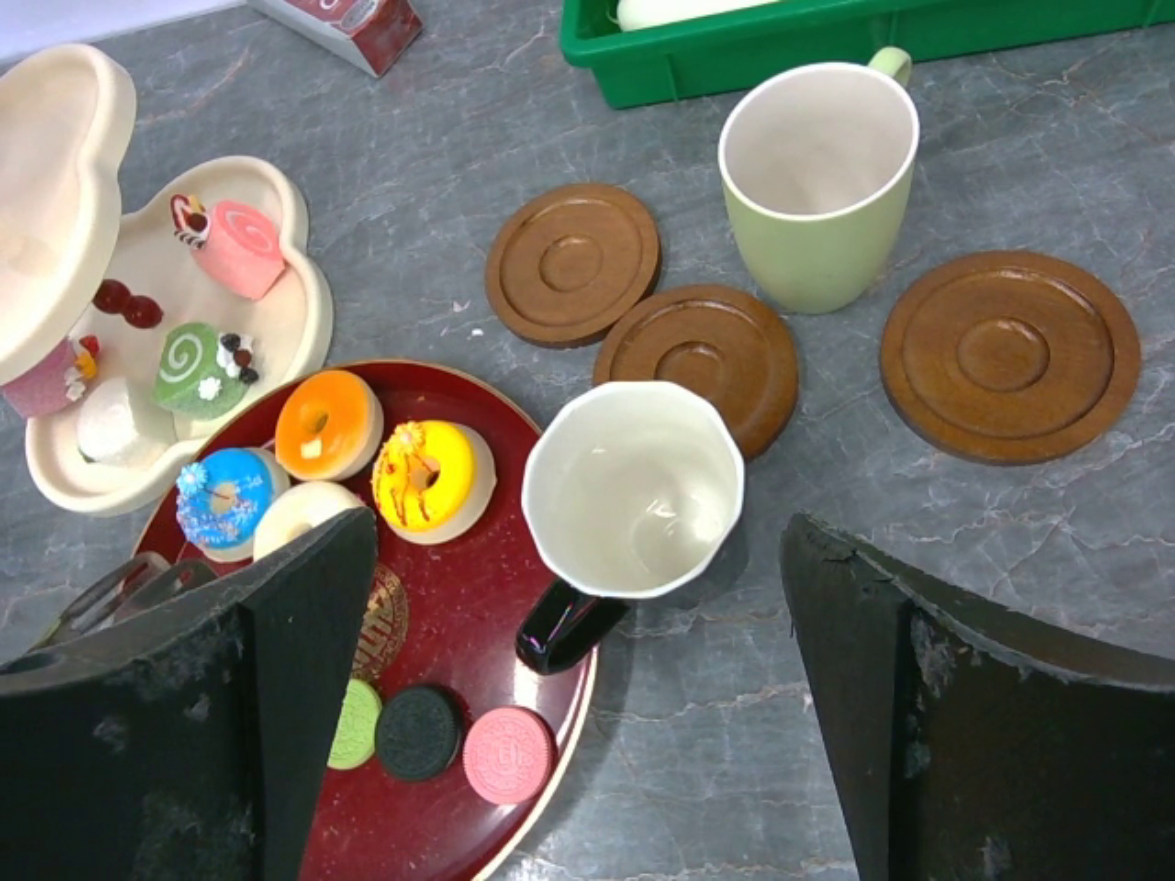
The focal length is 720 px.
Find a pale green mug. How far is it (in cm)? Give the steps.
Position in the image: (817, 145)
Endpoints: (807, 67), (848, 302)
Size in the image = sqrt((848 - 807)^2 + (302 - 67)^2) = 239 px
Physical size ≈ 11.2 cm
Depth = focal length * physical size / size in the image = 720 * 11.2 / 239 = 33.7 cm
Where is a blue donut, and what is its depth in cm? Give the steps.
Position in the image: (239, 476)
Endpoints: (179, 522), (271, 476)
Size in the image = sqrt((271 - 179)^2 + (522 - 476)^2) = 103 px
Physical size ≈ 6.1 cm
Depth = focal length * physical size / size in the image = 720 * 6.1 / 103 = 42.6 cm
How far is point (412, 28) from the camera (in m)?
0.549
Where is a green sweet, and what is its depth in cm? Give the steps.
Position in the image: (190, 349)
Endpoints: (191, 417), (214, 330)
Size in the image = sqrt((214 - 191)^2 + (417 - 330)^2) = 90 px
Physical size ≈ 5.9 cm
Depth = focal length * physical size / size in the image = 720 * 5.9 / 90 = 47.2 cm
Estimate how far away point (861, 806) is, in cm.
10.9
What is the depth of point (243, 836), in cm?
9.3
